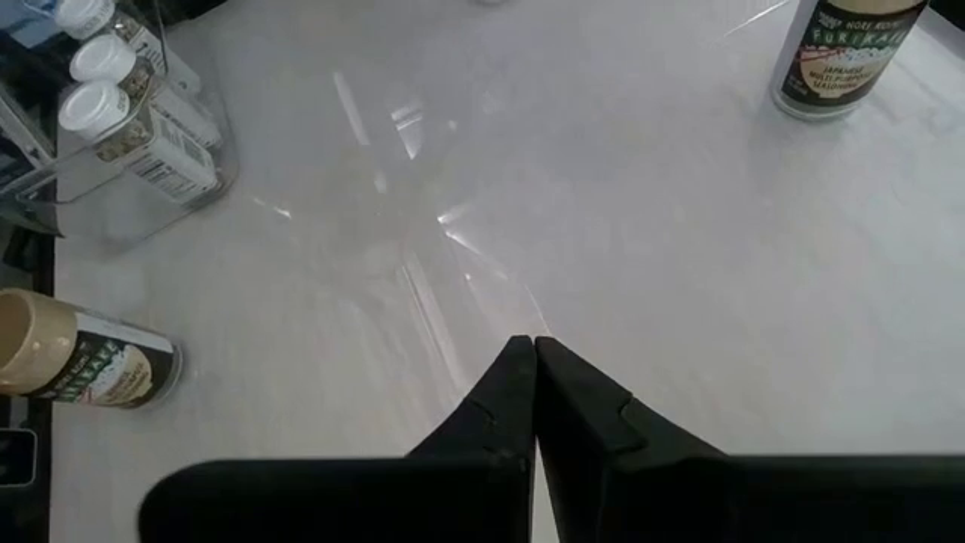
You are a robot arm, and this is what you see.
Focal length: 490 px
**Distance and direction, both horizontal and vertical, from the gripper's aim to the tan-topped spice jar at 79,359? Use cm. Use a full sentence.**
Before approaching the tan-topped spice jar at 79,359, the arm must first move 25.7 centimetres left and 9.5 centimetres down.

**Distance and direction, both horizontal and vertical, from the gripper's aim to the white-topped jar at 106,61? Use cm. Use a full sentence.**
Before approaching the white-topped jar at 106,61, the arm must first move 29.8 centimetres left and 7.8 centimetres up.

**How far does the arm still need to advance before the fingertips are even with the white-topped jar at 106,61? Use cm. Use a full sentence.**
The remaining forward travel before the fingers are even with the white-topped jar at 106,61 is 30.0 centimetres.

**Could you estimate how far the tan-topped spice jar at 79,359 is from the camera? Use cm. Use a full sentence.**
The estimated depth of the tan-topped spice jar at 79,359 from the camera is 29.2 centimetres.

